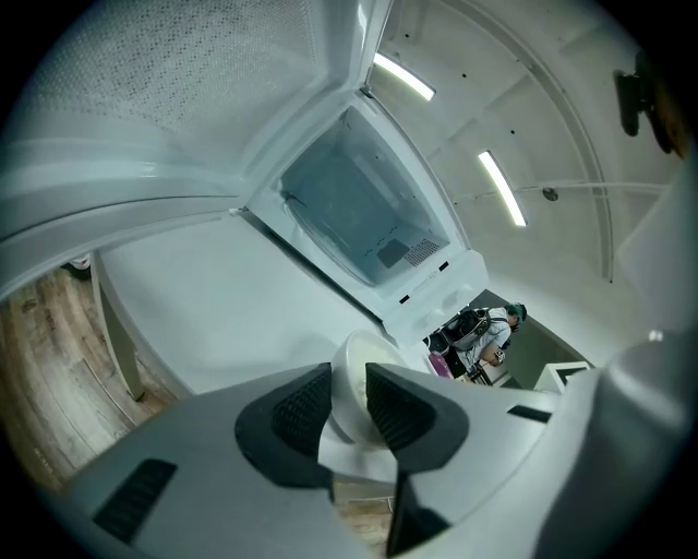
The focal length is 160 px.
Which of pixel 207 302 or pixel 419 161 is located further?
pixel 419 161

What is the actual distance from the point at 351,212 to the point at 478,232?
16.207 feet

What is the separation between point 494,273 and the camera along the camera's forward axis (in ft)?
9.09

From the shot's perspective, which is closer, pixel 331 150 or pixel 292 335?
pixel 292 335

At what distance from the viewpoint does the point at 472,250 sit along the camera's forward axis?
0.27 metres

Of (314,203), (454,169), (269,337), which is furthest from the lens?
(454,169)

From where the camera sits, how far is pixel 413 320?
30.8cm

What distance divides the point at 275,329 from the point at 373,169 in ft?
1.32

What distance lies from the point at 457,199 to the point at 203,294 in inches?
199.26

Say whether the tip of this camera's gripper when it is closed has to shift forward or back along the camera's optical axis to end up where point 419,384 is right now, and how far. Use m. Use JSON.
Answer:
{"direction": "back", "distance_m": 0.037}

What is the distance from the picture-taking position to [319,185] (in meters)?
0.41

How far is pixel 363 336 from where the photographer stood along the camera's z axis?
5.62 inches

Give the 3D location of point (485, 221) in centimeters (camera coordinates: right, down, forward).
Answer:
(337.4, -145.4, 312.7)

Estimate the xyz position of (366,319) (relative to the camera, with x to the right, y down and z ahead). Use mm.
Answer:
(43, 79, 331)

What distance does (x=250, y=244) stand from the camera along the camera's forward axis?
0.19 meters

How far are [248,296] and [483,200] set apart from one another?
4.44m

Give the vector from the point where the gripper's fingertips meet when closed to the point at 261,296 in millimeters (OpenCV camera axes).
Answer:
(-92, -38, 42)

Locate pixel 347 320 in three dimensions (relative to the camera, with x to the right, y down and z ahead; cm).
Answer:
(0.2, 6.4, 26.1)

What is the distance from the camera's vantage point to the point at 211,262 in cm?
12.5

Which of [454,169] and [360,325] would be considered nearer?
[360,325]

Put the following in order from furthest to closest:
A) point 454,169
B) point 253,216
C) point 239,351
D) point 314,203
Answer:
point 454,169, point 314,203, point 253,216, point 239,351

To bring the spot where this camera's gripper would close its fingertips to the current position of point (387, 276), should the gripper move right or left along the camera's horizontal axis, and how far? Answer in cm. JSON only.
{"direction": "right", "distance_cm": 8.3}

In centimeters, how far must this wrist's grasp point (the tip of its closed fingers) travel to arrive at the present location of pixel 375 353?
4.5

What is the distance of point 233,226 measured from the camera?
0.19 metres

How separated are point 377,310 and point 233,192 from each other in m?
0.30

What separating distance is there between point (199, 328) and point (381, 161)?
1.269 ft

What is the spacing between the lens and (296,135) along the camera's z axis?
152mm
